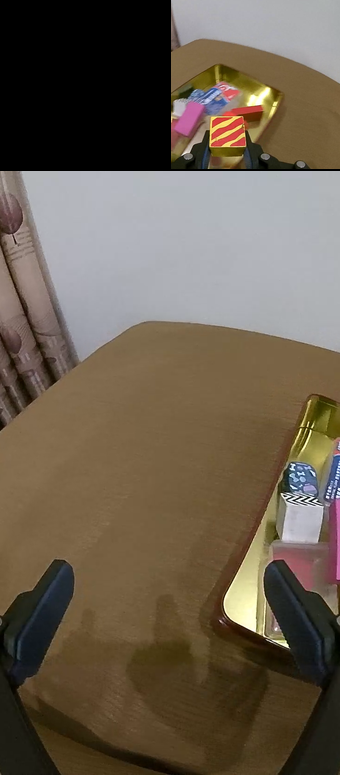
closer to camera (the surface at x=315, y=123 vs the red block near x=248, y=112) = the red block near x=248, y=112
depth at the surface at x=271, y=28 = 459 mm
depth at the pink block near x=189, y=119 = 164 mm
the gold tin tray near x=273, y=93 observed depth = 247 mm
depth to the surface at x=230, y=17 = 501 mm
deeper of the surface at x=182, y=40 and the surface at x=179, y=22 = the surface at x=182, y=40
